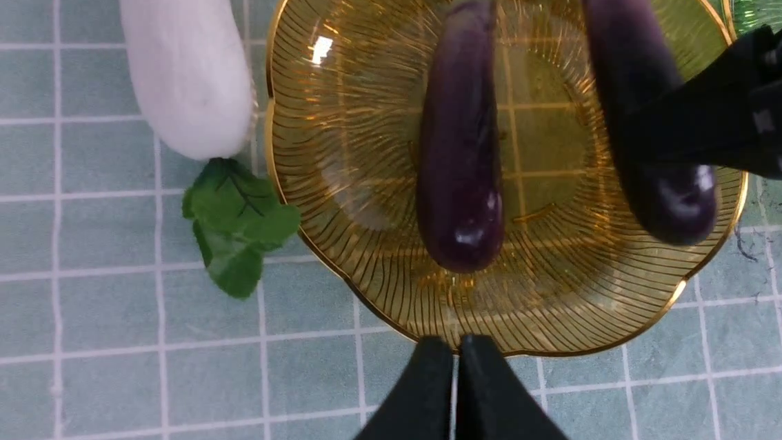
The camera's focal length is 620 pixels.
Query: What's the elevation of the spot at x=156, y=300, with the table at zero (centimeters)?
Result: It's 0.0 cm up.
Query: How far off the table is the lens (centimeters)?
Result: The camera is at 33.1 cm.
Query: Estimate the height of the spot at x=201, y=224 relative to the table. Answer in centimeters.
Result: It's 3.2 cm up.
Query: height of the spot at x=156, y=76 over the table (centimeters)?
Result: Its height is 4.8 cm.
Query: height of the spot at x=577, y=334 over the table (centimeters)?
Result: Its height is 2.6 cm.
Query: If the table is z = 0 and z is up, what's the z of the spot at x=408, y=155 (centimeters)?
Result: It's 0.0 cm up.
